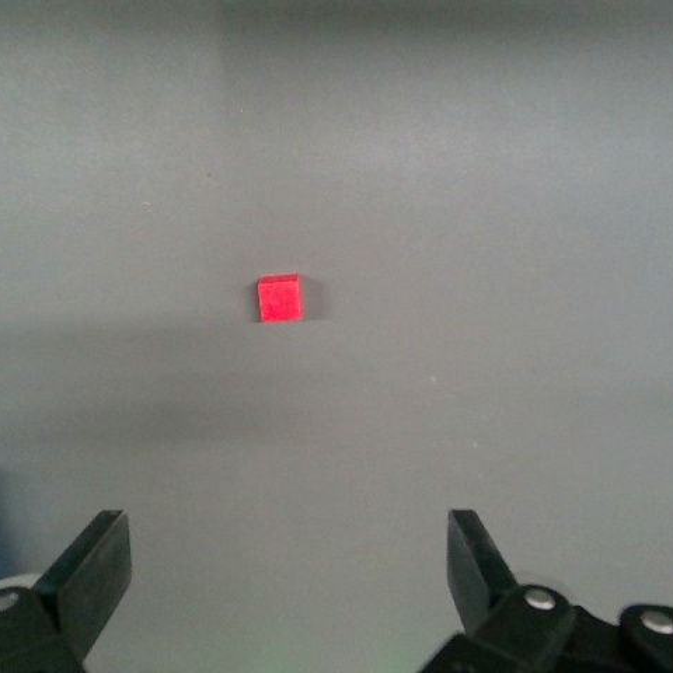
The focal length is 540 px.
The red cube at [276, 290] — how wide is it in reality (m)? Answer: Roughly 0.04 meters.
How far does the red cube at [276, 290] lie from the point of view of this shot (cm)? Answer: Roughly 48 centimeters.
